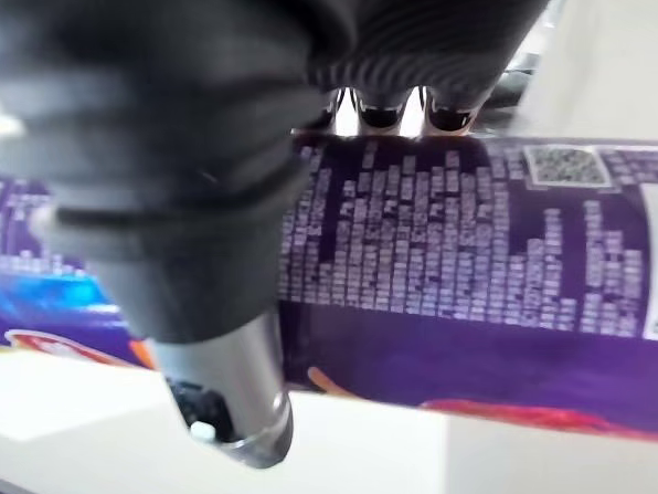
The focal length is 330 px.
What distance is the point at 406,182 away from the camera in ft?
0.275

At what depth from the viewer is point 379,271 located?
0.077 meters

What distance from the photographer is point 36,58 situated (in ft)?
0.121

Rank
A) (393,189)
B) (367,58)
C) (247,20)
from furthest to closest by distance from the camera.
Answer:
1. (393,189)
2. (367,58)
3. (247,20)

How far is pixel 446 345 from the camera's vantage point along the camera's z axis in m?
0.077

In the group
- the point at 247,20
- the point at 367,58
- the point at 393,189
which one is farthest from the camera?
the point at 393,189

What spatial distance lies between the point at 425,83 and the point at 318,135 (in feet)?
0.114

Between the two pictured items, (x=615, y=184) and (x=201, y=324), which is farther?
(x=615, y=184)

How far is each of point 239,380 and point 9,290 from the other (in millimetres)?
72

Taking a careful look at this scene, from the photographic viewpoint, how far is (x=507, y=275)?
0.244 ft

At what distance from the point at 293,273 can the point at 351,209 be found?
0.069 ft

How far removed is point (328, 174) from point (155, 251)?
49mm

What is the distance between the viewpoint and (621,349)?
7.2 cm

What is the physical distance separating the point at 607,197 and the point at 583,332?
31 mm

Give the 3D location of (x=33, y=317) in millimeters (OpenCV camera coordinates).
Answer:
(-81, 19, 89)

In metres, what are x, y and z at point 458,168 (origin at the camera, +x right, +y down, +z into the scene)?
(0.032, -0.019, 0.085)

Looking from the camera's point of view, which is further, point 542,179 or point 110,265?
point 542,179

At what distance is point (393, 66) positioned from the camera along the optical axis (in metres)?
0.065

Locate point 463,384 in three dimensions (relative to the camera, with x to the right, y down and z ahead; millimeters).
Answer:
(31, 32, 79)

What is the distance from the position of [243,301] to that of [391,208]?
4.1 cm

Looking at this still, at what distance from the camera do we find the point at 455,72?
0.230 ft

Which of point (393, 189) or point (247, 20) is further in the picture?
point (393, 189)

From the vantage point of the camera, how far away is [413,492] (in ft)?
1.618
